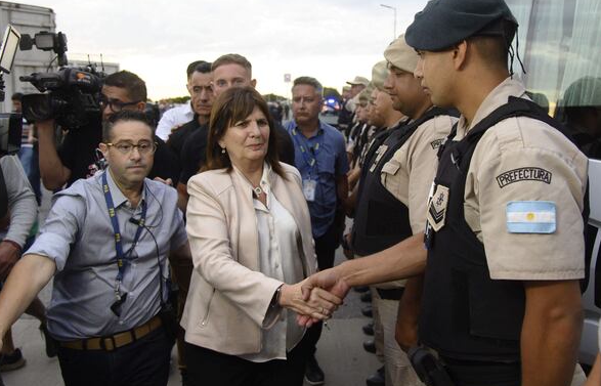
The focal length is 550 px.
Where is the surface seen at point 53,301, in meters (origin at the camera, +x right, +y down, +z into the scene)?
(-1.11, 0.49, 2.56)

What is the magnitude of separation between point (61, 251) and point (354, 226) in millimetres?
1555

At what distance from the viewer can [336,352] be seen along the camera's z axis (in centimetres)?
453

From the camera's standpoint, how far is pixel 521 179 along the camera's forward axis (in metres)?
1.41

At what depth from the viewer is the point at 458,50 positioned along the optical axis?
1733 mm

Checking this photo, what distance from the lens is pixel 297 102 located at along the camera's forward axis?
14.9ft

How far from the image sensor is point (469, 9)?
169 cm

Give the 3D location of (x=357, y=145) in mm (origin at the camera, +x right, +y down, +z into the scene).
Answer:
(723, -592, 6799)

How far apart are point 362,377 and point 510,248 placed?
9.78ft

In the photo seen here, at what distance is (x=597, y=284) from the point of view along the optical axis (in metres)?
2.20

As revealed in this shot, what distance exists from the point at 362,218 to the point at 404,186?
351mm

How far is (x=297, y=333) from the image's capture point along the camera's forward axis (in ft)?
8.11

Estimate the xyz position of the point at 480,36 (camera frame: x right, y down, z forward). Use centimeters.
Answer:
(58, -50, 170)

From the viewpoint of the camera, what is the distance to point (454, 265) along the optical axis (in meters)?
1.62

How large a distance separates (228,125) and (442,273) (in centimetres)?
133

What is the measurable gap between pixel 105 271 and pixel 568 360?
1.90 m

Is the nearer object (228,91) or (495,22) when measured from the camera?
(495,22)

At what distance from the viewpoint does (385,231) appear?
2.86 meters

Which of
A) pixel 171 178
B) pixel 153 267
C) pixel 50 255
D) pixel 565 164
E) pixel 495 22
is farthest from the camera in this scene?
pixel 171 178

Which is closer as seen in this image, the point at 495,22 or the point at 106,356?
the point at 495,22

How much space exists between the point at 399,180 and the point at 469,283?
1.17 metres

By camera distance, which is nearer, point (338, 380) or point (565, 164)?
point (565, 164)

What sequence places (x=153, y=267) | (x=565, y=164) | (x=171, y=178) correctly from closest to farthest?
(x=565, y=164) < (x=153, y=267) < (x=171, y=178)
